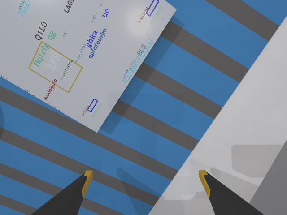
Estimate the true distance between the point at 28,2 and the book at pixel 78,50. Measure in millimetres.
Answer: Roughly 49mm in a straight line.
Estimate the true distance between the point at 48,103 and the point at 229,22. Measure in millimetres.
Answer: Roughly 176mm in a straight line.
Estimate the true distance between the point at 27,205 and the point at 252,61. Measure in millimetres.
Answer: Roughly 294mm in a straight line.
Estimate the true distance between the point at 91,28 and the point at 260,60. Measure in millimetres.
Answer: Roughly 155mm in a straight line.
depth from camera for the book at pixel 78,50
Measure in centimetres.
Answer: It's 13.6cm away.
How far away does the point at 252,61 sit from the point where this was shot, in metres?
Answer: 0.154m, roughly.
